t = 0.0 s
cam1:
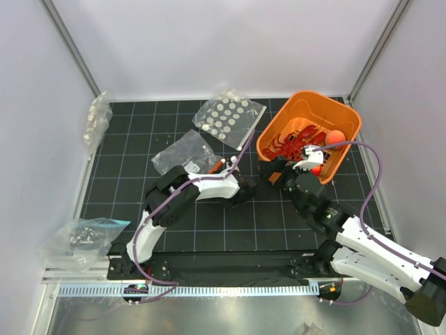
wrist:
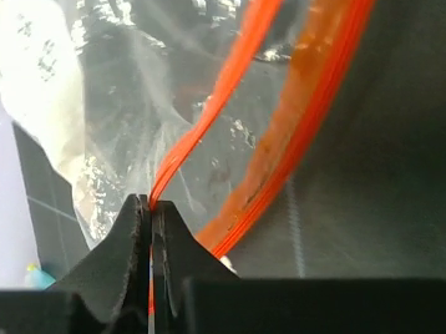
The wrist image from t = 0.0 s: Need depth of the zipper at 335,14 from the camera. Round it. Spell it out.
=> thirteen centimetres
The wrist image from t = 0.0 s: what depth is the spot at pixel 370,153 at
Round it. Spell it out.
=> fourteen centimetres
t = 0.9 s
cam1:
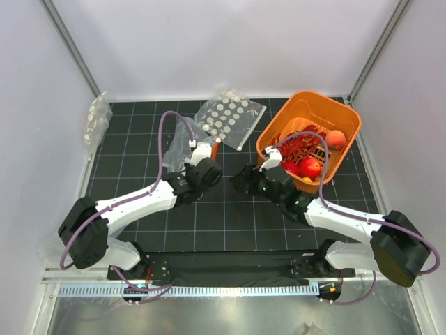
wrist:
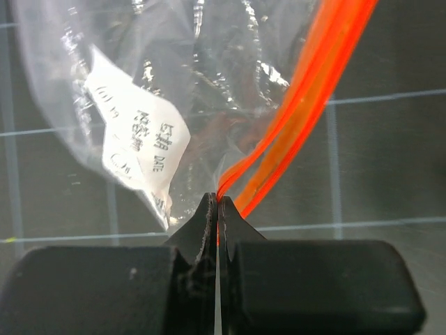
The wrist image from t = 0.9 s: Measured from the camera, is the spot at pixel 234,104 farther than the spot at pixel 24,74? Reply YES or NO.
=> NO
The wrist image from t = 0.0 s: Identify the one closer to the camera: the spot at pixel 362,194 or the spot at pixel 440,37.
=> the spot at pixel 440,37
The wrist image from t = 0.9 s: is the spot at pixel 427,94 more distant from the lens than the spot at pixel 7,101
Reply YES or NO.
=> NO
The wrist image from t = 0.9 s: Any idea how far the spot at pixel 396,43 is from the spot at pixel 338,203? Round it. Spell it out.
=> fifteen centimetres
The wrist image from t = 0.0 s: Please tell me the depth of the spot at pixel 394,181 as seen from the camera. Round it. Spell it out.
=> thirteen centimetres
